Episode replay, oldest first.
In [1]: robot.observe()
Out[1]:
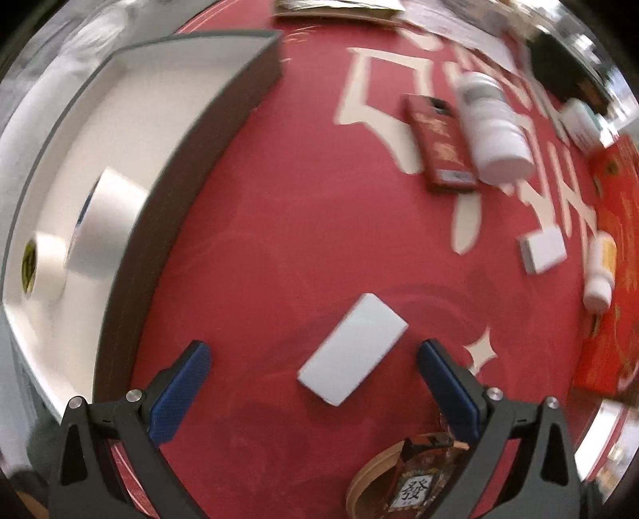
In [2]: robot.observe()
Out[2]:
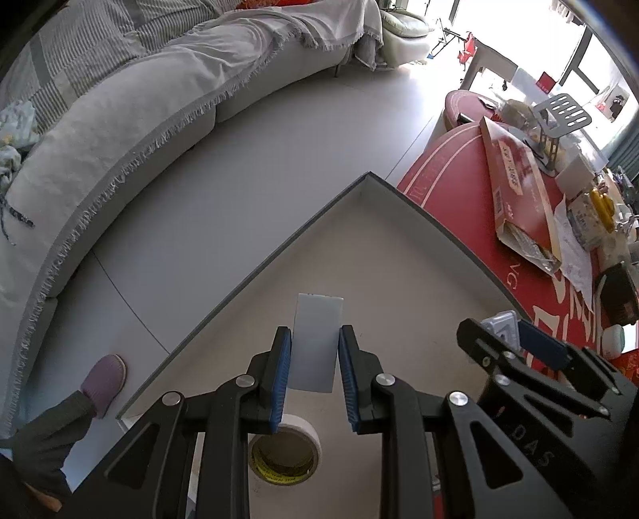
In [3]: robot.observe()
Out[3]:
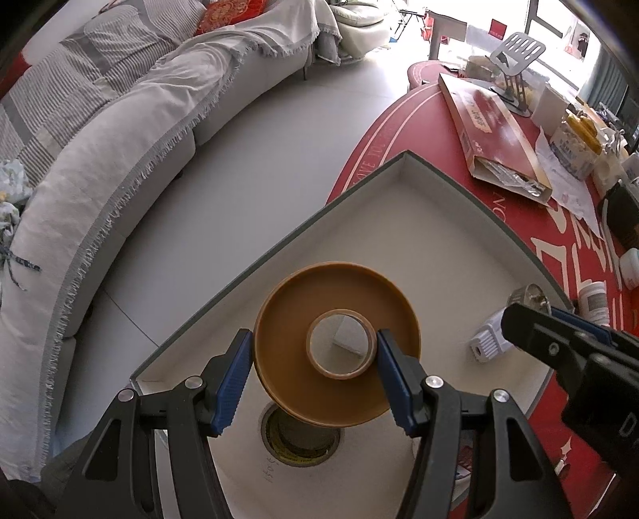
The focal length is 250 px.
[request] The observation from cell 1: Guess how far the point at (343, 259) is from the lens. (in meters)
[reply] 0.116m
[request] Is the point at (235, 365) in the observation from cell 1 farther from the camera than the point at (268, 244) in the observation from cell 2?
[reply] No
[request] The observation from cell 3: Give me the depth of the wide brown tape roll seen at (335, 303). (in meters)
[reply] 0.117m
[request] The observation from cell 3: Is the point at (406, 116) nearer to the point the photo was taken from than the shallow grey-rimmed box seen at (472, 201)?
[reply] No
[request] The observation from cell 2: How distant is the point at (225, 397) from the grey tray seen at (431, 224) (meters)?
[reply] 0.189m
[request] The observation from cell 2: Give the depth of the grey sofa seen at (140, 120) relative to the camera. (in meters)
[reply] 0.390m
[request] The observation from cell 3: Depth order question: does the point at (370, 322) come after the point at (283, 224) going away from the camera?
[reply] No
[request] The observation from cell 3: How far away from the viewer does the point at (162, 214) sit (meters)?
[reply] 0.794m
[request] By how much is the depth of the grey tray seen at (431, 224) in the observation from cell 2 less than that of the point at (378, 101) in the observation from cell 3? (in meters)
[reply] 0.824m
